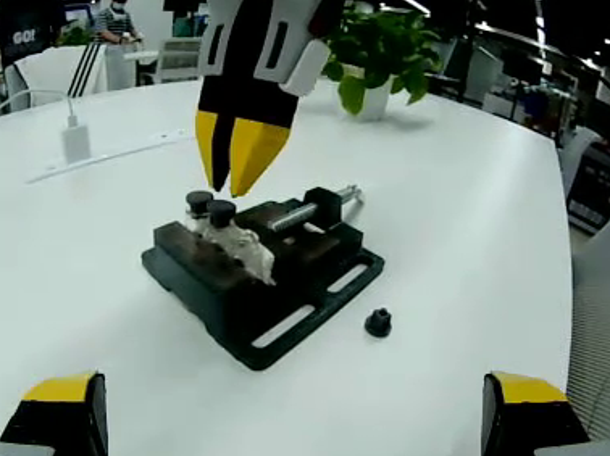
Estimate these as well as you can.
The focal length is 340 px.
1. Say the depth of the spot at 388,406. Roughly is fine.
17 centimeters
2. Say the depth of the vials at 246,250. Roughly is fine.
20 centimeters
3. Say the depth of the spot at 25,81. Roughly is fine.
69 centimeters
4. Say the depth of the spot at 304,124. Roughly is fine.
69 centimeters
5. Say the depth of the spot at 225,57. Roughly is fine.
19 centimeters
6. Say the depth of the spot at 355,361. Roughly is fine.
20 centimeters
